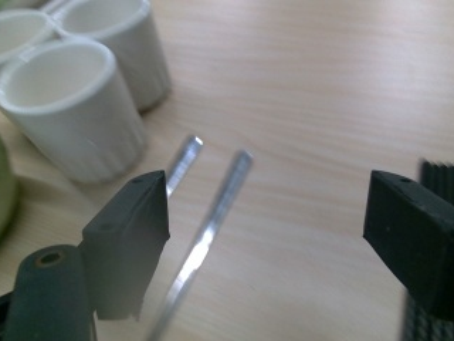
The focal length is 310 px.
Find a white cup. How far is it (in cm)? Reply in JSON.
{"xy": [90, 108], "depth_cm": 16.1}
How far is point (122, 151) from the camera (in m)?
0.20
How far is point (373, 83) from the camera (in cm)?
24.6
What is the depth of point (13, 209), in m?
0.19
